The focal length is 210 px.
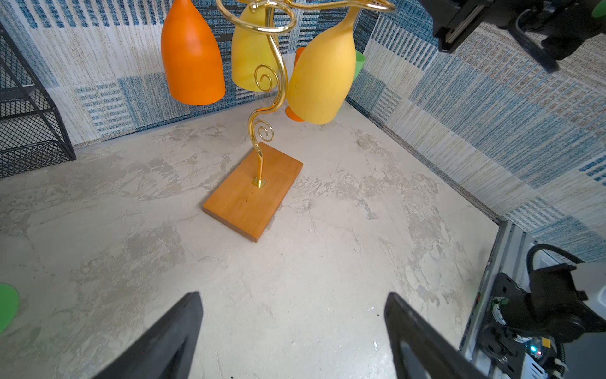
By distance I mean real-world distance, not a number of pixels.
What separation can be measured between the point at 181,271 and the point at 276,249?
159 mm

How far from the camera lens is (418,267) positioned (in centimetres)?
45.2

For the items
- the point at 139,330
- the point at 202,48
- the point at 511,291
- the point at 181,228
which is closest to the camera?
the point at 202,48

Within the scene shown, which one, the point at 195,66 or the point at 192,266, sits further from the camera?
the point at 192,266

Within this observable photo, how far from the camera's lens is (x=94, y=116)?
43.4 centimetres

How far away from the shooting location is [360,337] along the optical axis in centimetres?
34.8

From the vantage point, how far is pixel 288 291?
364mm

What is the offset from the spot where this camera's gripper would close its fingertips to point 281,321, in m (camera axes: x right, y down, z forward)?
(-0.015, 0.154, 0.242)

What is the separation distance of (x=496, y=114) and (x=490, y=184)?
0.623 feet

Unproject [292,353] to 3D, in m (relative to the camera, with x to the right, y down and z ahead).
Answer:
(0.002, 0.237, 0.315)

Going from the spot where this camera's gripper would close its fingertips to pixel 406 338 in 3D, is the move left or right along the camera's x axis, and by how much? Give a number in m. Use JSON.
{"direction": "right", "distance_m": 0.045}

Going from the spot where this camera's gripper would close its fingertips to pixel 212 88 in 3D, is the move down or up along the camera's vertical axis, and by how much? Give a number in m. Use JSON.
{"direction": "up", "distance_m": 0.179}

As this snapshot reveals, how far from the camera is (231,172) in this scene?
1.576 feet

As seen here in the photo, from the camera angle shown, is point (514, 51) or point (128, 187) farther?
point (514, 51)

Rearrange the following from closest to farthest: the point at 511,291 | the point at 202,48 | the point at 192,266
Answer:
the point at 202,48
the point at 192,266
the point at 511,291

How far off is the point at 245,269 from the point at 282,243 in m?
0.081

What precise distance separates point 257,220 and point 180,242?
137mm

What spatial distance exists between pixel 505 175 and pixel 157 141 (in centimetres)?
90.2

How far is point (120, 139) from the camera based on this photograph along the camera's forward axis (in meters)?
0.464

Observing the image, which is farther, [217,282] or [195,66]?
[217,282]

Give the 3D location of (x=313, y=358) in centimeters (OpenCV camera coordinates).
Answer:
(3.4, 24.6, 31.8)

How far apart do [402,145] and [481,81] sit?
26.0 cm

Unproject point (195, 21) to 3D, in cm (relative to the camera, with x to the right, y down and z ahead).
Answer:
(-11.5, -18.3, 25.7)

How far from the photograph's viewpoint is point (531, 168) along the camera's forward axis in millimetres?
539

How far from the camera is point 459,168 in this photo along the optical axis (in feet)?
2.165

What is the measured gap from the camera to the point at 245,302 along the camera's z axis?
1.115 ft

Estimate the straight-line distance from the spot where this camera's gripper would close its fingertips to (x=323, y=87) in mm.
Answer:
235
